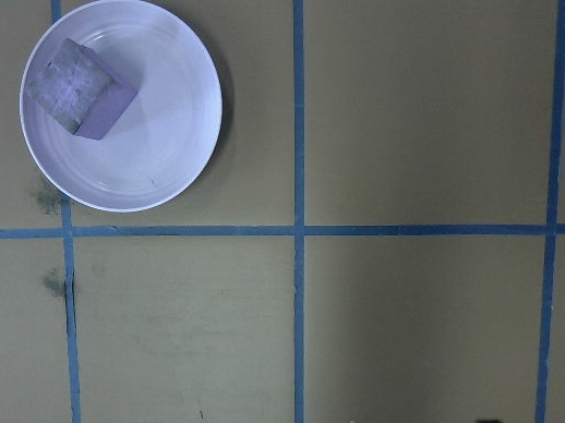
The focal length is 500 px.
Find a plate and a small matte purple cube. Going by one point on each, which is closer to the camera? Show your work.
Plate: pixel (159, 145), depth ≈ 50.3 cm
Small matte purple cube: pixel (80, 88), depth ≈ 44.4 cm
Comparison: 44.4 < 50.3
Closer: small matte purple cube
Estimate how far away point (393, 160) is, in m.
0.49
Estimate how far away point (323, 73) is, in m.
0.48
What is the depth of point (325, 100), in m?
0.49
